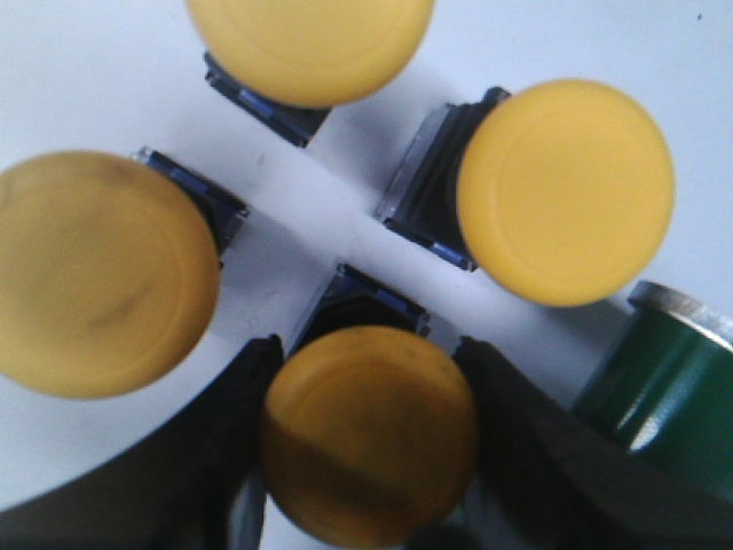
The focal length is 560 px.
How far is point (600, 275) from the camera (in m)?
0.096
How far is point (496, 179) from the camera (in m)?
0.091
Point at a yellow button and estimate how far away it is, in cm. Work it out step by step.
Pixel: (110, 262)
Endpoints: (109, 155), (109, 394)
Span in the image = 394 − 155 = 239 px
Real span ≈ 3.7 cm
Distance = focal length × real span ÷ span in the image = 560 × 3.7 ÷ 239 = 8.7 cm
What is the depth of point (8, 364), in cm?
8.4
